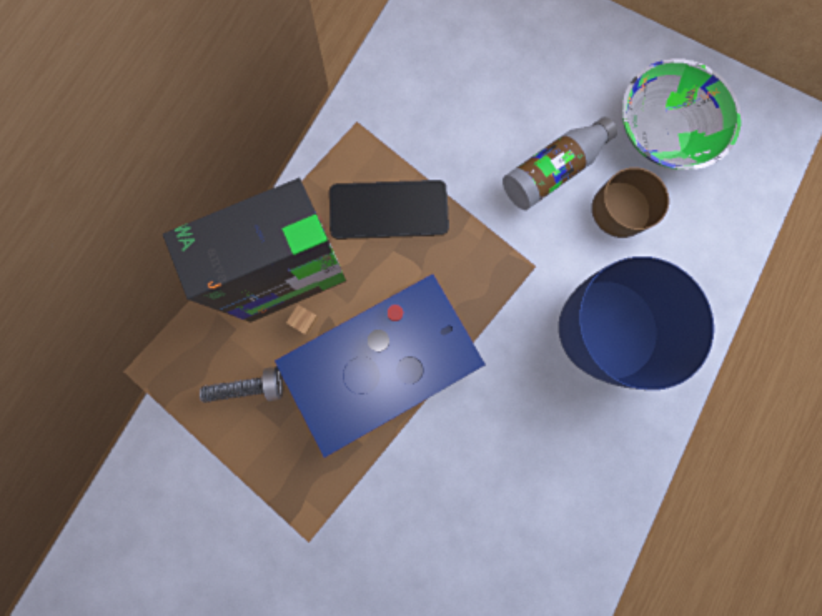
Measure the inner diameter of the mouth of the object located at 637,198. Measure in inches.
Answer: 2.9
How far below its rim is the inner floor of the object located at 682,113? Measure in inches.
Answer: 1.7
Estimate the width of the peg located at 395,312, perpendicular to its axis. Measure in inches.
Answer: 0.7
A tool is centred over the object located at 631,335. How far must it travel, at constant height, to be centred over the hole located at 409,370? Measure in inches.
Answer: 9.7
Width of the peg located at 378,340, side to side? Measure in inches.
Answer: 0.9
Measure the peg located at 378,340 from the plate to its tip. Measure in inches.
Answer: 0.6
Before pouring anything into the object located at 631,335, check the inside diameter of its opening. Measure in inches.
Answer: 5.4
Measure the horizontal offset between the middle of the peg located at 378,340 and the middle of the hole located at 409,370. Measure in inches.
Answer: 1.8
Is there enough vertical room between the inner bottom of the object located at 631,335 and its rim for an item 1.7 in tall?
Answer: yes
